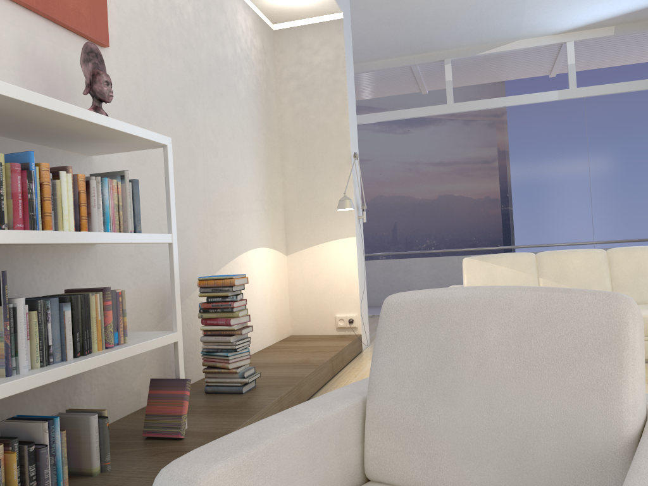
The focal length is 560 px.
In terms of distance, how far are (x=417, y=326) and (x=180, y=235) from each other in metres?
2.47

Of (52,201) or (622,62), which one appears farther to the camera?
(622,62)

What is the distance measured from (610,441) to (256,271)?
12.6 feet

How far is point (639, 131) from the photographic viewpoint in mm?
6998

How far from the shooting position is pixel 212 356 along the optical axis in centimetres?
337

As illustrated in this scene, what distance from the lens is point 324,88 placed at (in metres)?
5.41

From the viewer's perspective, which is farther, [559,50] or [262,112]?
[559,50]

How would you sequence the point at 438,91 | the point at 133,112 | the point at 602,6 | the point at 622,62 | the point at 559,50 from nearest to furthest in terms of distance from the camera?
1. the point at 133,112
2. the point at 602,6
3. the point at 559,50
4. the point at 622,62
5. the point at 438,91

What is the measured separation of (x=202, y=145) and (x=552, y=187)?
5.05 metres

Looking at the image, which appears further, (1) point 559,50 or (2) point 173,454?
(1) point 559,50

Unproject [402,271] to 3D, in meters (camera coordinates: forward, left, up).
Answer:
(8.91, -1.24, -0.46)

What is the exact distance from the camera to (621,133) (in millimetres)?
7057

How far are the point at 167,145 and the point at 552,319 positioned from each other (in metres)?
1.98

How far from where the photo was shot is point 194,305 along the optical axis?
3727 millimetres

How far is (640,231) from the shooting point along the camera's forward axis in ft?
23.0

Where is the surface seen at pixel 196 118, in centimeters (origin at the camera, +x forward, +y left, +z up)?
(391, 89, 87)

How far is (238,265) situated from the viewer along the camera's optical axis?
4438mm

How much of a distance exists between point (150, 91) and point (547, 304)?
111 inches

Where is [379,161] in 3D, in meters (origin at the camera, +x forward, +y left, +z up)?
(12.81, -1.26, 1.86)

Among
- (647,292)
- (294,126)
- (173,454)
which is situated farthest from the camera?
(294,126)

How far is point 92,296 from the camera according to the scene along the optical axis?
2181mm

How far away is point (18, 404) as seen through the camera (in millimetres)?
2296

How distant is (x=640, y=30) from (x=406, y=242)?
6905 mm
